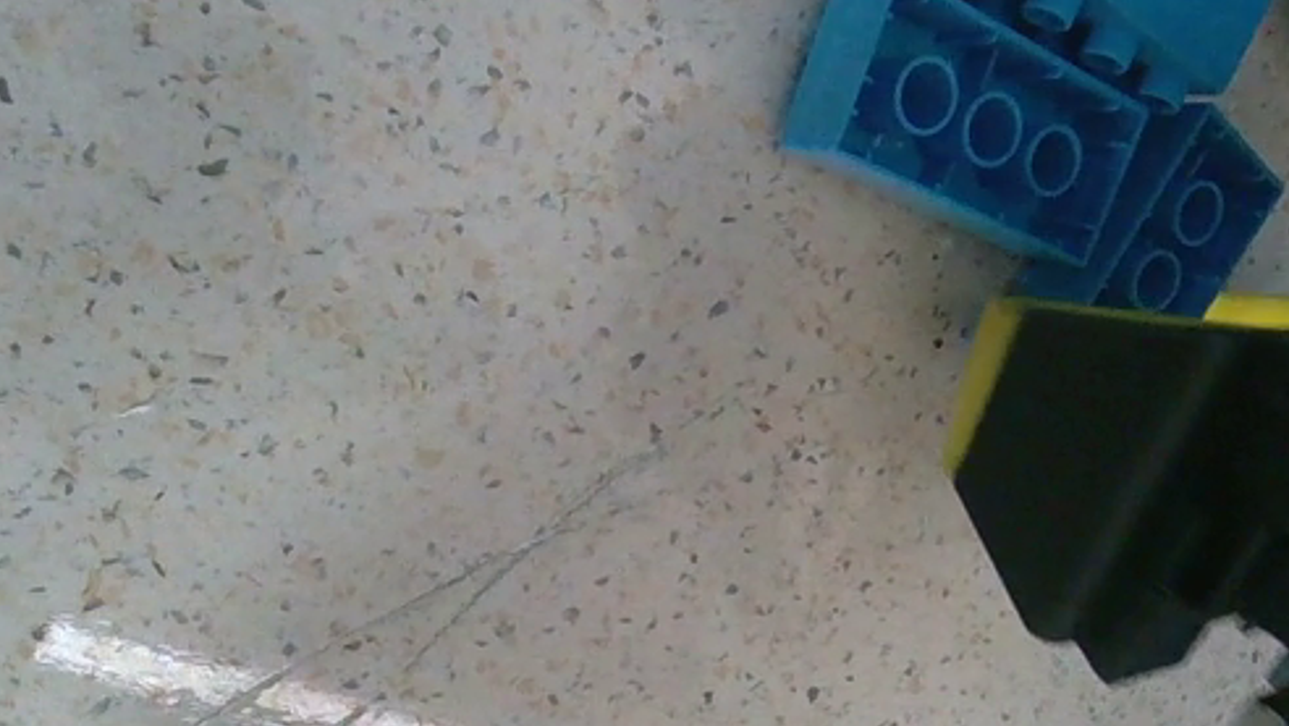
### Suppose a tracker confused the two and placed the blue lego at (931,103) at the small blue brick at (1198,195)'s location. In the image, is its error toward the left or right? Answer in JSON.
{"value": "right"}

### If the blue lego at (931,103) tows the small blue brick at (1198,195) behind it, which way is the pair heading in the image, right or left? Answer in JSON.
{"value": "left"}

